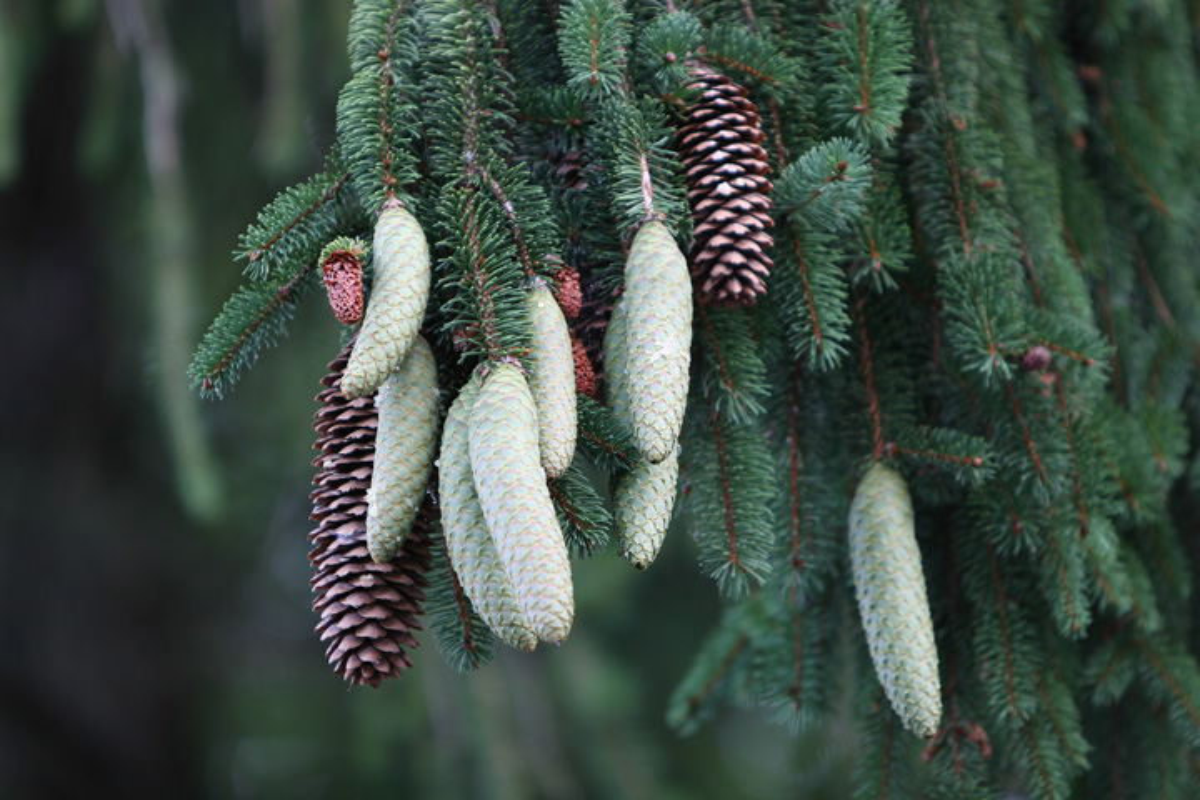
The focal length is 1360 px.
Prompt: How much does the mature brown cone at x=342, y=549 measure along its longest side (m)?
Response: Approx. 0.123 m

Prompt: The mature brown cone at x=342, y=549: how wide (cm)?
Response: Approx. 4.4 cm

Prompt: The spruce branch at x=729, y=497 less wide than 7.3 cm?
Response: Yes

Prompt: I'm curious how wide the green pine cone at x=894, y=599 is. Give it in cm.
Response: Approx. 2.8 cm

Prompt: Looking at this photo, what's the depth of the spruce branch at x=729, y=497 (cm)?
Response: Approx. 57.5 cm

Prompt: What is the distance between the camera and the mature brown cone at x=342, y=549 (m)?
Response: Approx. 0.515 m

